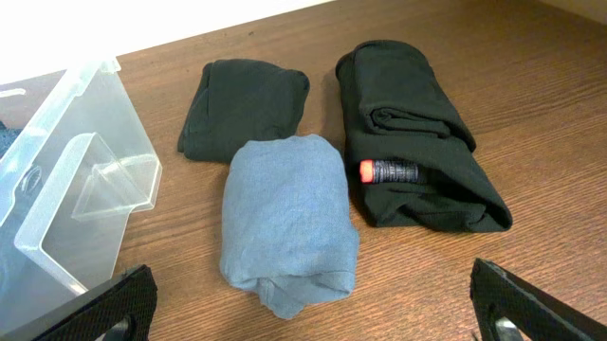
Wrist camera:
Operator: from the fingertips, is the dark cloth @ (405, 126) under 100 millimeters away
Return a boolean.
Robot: False
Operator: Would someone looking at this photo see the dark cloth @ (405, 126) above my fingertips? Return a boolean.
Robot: True
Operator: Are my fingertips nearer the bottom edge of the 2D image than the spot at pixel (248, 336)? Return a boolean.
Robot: False
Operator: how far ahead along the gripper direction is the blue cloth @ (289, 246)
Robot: 76 millimeters
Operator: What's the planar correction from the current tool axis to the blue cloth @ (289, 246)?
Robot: 7 millimeters to the left / 47 millimeters down
